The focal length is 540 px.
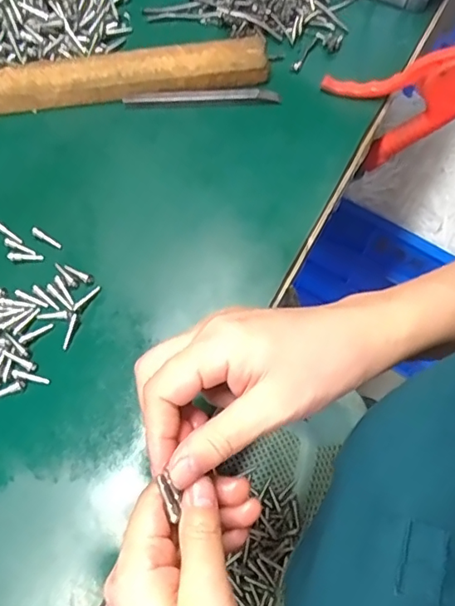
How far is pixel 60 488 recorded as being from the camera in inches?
12.55

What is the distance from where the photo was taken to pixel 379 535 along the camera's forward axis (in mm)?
203

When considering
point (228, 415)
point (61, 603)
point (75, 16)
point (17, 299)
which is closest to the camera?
point (228, 415)

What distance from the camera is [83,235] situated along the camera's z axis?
0.384 meters

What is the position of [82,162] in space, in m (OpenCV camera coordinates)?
(-0.108, -0.103, 0.405)

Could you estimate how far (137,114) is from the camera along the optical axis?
0.422 metres

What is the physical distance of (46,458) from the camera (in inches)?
12.86

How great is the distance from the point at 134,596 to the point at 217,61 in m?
0.377

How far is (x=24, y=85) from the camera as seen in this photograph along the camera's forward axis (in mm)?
420

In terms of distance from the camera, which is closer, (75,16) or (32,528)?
(32,528)

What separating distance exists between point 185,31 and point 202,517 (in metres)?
0.392

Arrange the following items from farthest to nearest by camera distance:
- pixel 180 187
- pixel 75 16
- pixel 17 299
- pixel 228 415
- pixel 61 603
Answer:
pixel 75 16 > pixel 180 187 > pixel 17 299 > pixel 61 603 > pixel 228 415

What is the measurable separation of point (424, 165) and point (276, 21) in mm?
408

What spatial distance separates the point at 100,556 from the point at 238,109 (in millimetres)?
335

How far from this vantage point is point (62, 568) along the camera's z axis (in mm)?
300

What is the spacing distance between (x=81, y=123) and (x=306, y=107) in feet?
0.574

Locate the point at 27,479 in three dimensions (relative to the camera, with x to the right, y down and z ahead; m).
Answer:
(-0.124, 0.110, 0.321)

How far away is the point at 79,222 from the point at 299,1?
0.260 m

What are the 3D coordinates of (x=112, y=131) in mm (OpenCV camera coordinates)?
(-88, -128, 416)

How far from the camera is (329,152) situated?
1.380 ft

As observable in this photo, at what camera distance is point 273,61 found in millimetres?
453

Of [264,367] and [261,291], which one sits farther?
[261,291]
